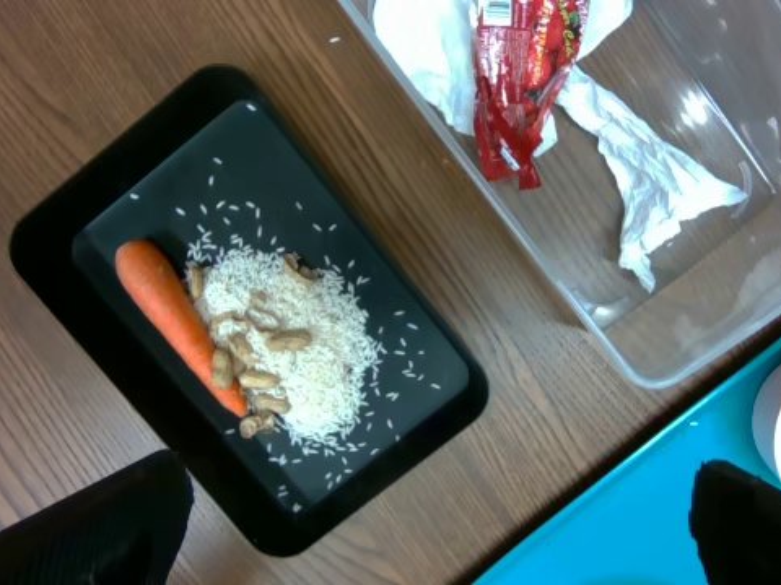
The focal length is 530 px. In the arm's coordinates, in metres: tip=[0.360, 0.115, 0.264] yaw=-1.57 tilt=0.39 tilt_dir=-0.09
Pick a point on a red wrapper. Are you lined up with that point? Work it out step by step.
Red wrapper: pixel (523, 73)
Going straight down, the gripper lands at: (427, 317)
Error right in the image: about 0.055 m
Error up in the image: about 0.152 m
Image right, in the arm's axes = (cos(yaw), sin(yaw)) = (cos(-1.57), sin(-1.57)) = (0.001, -1.000)
Image up, in the arm's axes = (-sin(yaw), cos(yaw)) = (1.000, 0.001)
Move = error right * image right + error up * image up = 0.055 * (0.001, -1.000) + 0.152 * (1.000, 0.001) = (0.152, -0.055) m
Target = tip + move = (0.360, 0.115) + (0.152, -0.055) = (0.512, 0.060) m
Distance to move = sqrt(0.152^2 + (-0.055)^2) = 0.162 m
Lined up (within 0.02 m)? 0.162 >= 0.02, so no
